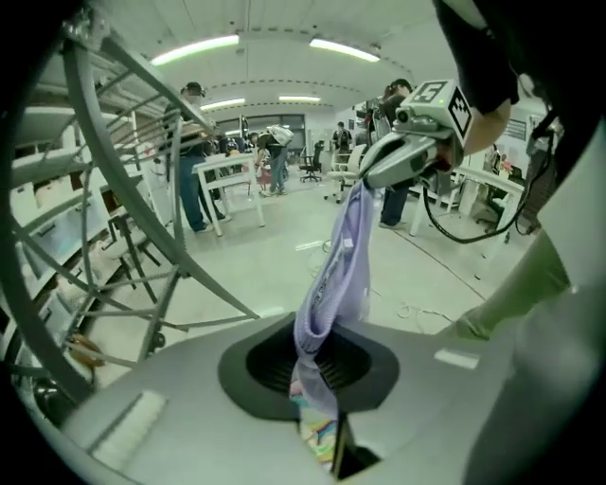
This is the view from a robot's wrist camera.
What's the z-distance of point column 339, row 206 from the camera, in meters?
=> approx. 2.020 m
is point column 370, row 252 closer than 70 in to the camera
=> yes
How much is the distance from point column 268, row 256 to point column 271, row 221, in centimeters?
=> approx. 69.5 cm
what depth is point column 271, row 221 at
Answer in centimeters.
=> approx. 171.0 cm
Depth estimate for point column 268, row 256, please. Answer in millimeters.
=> approx. 1132 mm
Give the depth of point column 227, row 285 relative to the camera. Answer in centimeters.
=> approx. 87.8 cm
